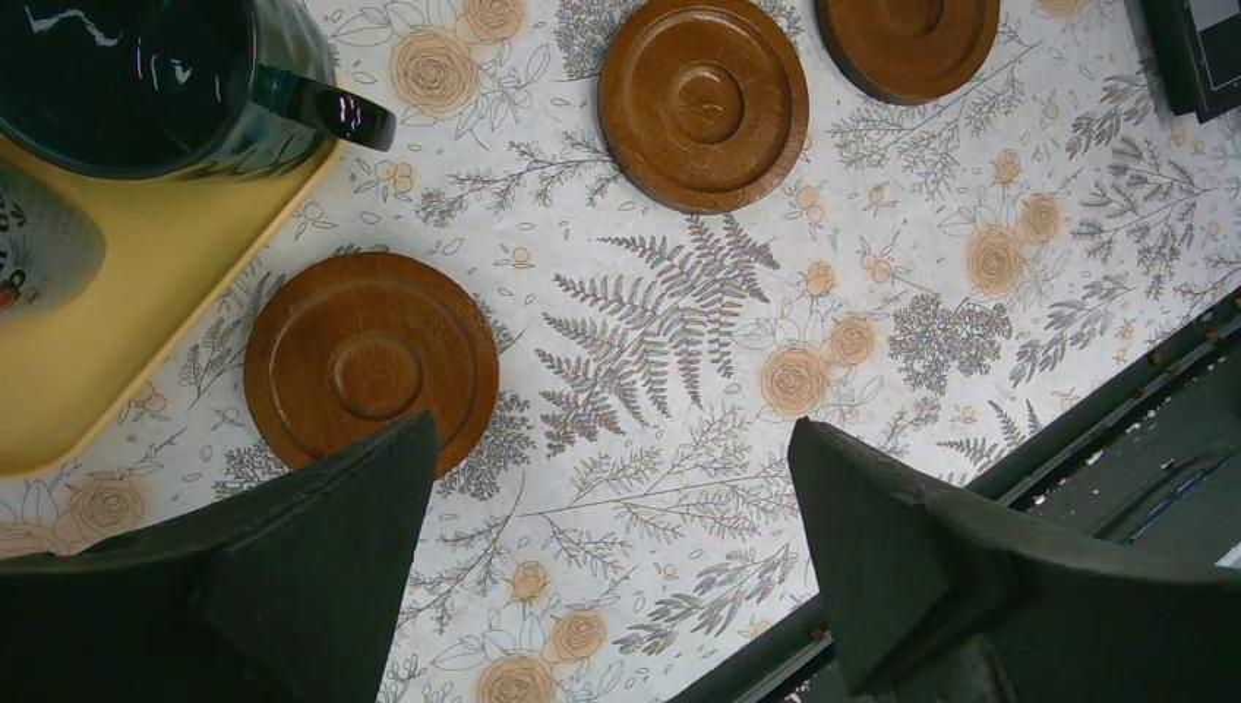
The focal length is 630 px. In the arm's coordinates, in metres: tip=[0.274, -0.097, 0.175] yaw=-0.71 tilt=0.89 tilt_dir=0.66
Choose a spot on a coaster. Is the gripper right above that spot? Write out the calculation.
Coaster: pixel (369, 362)
Going straight down, the gripper lands at: (541, 393)
Offset right in the picture ≈ -0.079 m
Offset up in the picture ≈ 0.015 m
Picture right, in the arm's axes = (cos(yaw), sin(yaw)) = (cos(-0.71), sin(-0.71)) = (0.758, -0.652)
Picture up, in the arm's axes = (-sin(yaw), cos(yaw)) = (0.652, 0.758)
Move = offset right * picture right + offset up * picture up = -0.079 * (0.758, -0.652) + 0.015 * (0.652, 0.758) = (-0.050, 0.063) m
New position = tip + move = (0.274, -0.097) + (-0.050, 0.063) = (0.224, -0.034) m
Distance to move = sqrt((-0.050)^2 + 0.063^2) = 0.080 m
Lined up (within 0.02 m)? 0.080 >= 0.02, so no
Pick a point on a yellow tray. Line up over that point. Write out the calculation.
Yellow tray: pixel (75, 381)
Going straight down, the gripper lands at: (541, 393)
Offset right in the picture ≈ -0.197 m
Offset up in the picture ≈ 0.008 m
Picture right, in the arm's axes = (cos(yaw), sin(yaw)) = (cos(-0.71), sin(-0.71)) = (0.758, -0.652)
Picture up, in the arm's axes = (-sin(yaw), cos(yaw)) = (0.652, 0.758)
Move = offset right * picture right + offset up * picture up = -0.197 * (0.758, -0.652) + 0.008 * (0.652, 0.758) = (-0.144, 0.135) m
New position = tip + move = (0.274, -0.097) + (-0.144, 0.135) = (0.130, 0.038) m
Distance to move = sqrt((-0.144)^2 + 0.135^2) = 0.197 m
Already lined up (within 0.02 m)? 0.197 >= 0.02, so no
